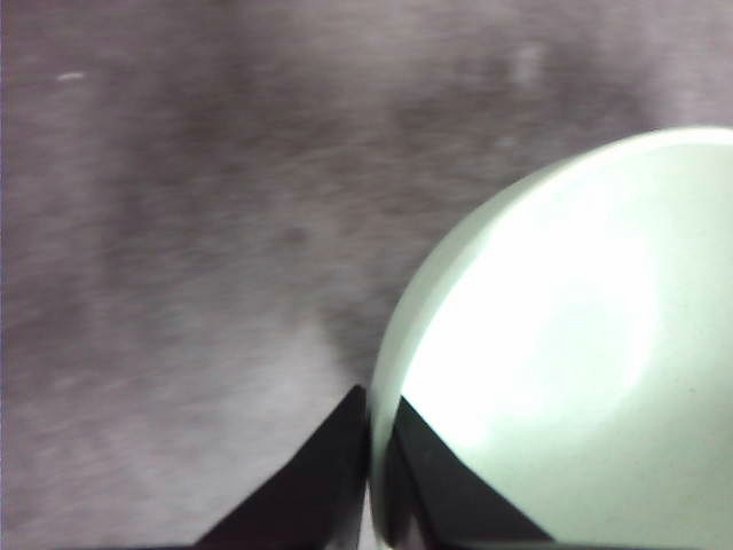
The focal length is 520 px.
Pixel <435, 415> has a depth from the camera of 15 cm.
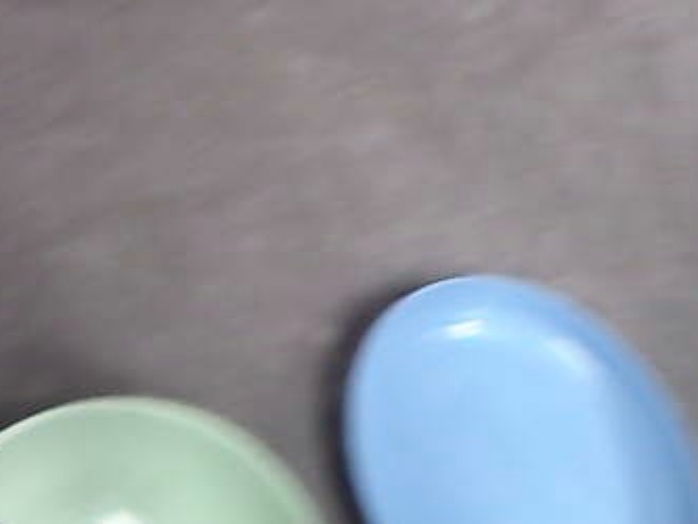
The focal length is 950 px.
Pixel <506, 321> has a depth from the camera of 50 cm.
